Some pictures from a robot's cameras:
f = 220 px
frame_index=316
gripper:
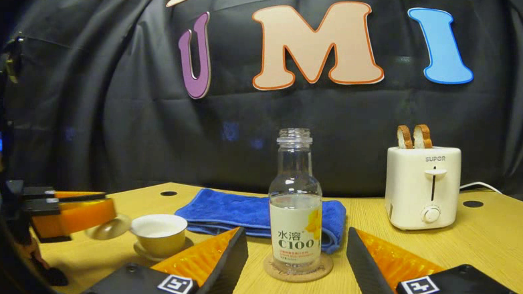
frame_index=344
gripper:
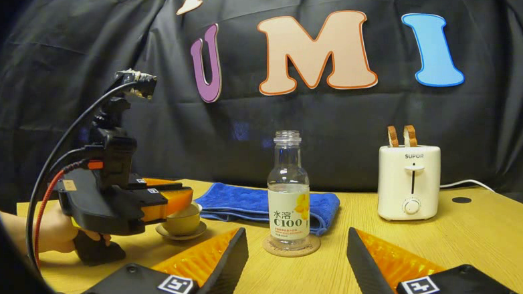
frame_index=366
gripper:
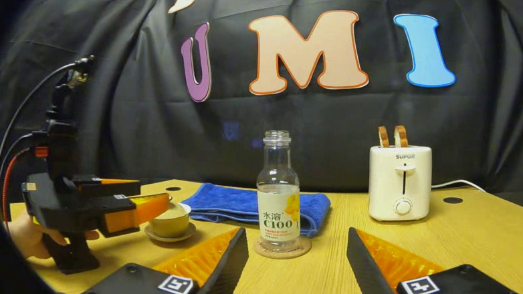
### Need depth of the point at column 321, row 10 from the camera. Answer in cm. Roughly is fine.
Roughly 56 cm

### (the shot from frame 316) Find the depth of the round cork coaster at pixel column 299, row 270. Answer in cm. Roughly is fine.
Roughly 23 cm

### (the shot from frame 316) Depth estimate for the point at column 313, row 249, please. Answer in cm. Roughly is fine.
Roughly 23 cm

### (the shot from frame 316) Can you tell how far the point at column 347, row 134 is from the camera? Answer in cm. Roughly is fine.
Roughly 52 cm

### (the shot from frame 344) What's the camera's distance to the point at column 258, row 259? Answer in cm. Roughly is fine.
Roughly 28 cm

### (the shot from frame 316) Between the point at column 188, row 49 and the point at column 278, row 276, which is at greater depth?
The point at column 188, row 49

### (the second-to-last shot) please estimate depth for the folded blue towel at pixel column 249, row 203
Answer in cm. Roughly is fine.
Roughly 48 cm

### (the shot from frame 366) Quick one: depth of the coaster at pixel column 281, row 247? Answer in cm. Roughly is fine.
Roughly 29 cm

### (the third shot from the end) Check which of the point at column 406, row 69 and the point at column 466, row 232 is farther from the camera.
The point at column 406, row 69

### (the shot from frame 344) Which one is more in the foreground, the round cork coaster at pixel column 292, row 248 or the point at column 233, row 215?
The round cork coaster at pixel column 292, row 248

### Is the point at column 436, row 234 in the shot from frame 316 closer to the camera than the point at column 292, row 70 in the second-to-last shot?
Yes

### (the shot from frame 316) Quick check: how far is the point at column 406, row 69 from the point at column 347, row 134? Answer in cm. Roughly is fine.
Roughly 27 cm

